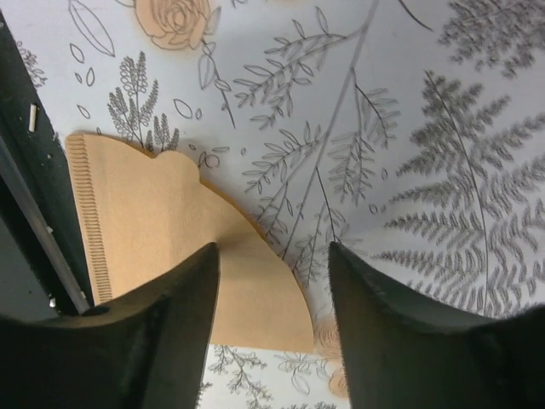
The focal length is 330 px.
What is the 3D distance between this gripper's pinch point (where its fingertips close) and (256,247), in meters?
0.01

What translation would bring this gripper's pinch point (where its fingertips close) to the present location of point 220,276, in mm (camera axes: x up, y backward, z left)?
(-15, -16, 25)

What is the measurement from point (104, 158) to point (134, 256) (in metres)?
0.05

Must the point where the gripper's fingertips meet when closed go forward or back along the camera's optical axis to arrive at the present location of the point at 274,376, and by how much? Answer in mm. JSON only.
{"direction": "forward", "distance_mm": 53}

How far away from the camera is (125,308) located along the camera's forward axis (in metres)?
0.08

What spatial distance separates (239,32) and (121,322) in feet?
0.33

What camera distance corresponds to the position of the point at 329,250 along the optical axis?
0.508 ft

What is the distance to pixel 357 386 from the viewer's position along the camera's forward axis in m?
0.10

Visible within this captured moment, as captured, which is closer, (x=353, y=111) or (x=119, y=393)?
(x=119, y=393)

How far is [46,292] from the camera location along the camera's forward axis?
0.18 metres

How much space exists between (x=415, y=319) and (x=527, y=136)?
0.11 meters

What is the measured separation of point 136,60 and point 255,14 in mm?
47

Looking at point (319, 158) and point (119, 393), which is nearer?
point (119, 393)

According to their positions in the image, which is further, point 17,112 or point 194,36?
point 17,112

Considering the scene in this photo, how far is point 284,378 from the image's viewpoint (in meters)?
0.20

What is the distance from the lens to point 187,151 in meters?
0.14

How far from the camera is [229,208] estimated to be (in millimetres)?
148

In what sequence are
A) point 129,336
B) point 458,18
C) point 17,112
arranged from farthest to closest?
point 17,112 → point 458,18 → point 129,336

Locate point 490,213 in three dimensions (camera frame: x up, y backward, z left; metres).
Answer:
(-0.002, -0.146, -0.094)

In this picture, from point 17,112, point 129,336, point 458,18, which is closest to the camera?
point 129,336

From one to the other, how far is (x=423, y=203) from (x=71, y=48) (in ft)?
0.50

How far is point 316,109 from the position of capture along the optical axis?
128 millimetres

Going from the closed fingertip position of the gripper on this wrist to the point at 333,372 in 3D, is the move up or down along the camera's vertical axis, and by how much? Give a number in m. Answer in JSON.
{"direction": "down", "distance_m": 0.079}

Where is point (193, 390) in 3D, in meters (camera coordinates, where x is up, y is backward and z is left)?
(-0.057, -0.104, 0.026)

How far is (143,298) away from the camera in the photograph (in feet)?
0.28

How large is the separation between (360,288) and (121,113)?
0.365ft

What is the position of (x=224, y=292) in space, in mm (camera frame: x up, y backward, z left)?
(-43, -171, 26)
